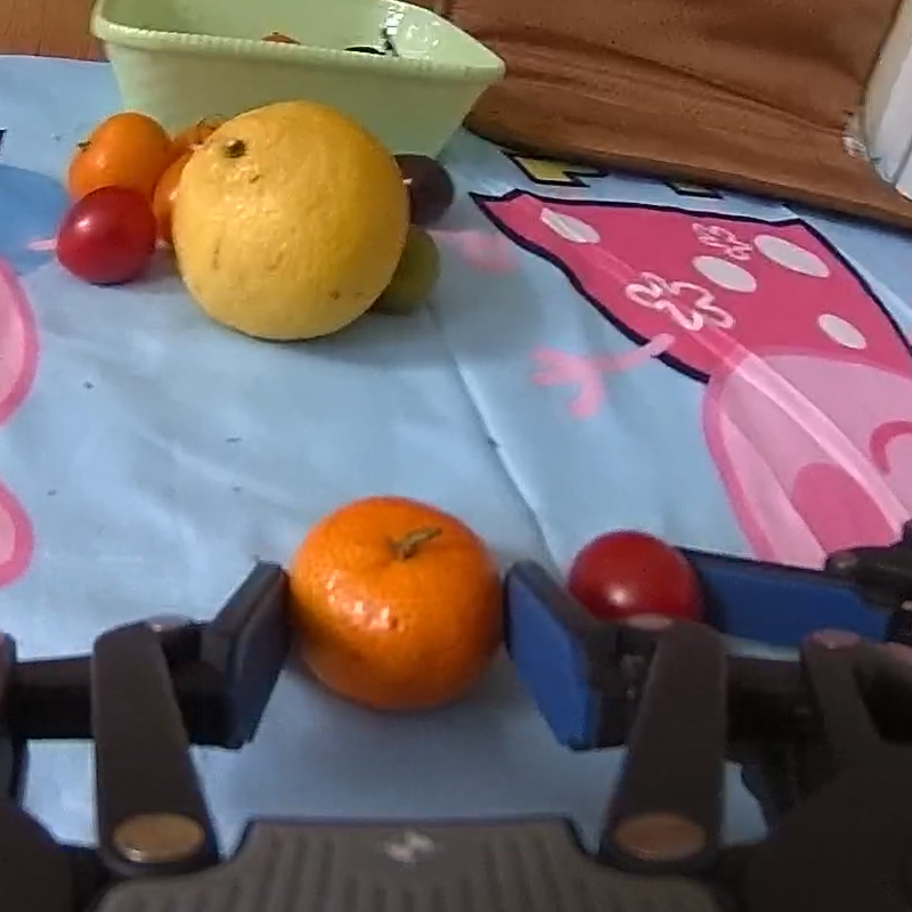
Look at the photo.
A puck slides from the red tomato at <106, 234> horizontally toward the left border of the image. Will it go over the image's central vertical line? no
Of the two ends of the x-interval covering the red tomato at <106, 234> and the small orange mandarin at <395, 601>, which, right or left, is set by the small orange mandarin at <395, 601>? right
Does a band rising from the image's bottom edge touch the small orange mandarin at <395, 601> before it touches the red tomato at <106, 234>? yes
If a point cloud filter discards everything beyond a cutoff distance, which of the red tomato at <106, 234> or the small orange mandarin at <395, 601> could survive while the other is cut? the small orange mandarin
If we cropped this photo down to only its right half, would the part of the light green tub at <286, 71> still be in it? no
